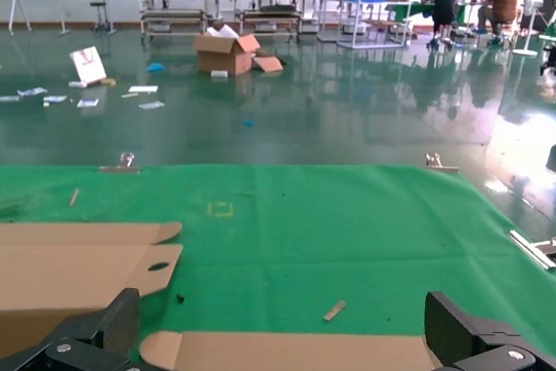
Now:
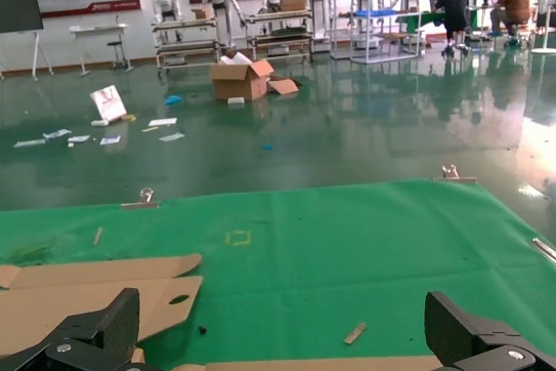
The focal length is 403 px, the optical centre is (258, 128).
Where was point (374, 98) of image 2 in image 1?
[356, 84]
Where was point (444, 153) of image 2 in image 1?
[420, 143]
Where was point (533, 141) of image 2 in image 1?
[505, 139]
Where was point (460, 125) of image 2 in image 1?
[436, 118]
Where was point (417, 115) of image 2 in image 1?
[396, 104]
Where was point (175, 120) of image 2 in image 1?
[156, 88]
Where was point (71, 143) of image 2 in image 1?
[46, 103]
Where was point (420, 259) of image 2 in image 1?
[401, 243]
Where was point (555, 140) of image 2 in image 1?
[526, 140]
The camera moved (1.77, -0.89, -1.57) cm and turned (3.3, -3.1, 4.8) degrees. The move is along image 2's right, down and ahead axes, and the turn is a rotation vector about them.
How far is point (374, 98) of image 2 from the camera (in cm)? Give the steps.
Same point in image 1: (356, 84)
Lens distortion: small
With the camera's turn undone = (356, 84) rotated by (-3.3, 3.1, -4.8) degrees = (376, 98)
Disparity in x = 376 - 374 = 2 px, too small to triangulate
Depth ≈ 435.3 cm
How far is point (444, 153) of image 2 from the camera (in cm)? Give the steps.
Same point in image 1: (420, 143)
Lens distortion: small
With the camera's turn undone = (420, 143) rotated by (-3.3, 3.1, -4.8) degrees = (448, 152)
Disparity in x = 448 - 444 = 4 px, too small to triangulate
Depth ≈ 291.2 cm
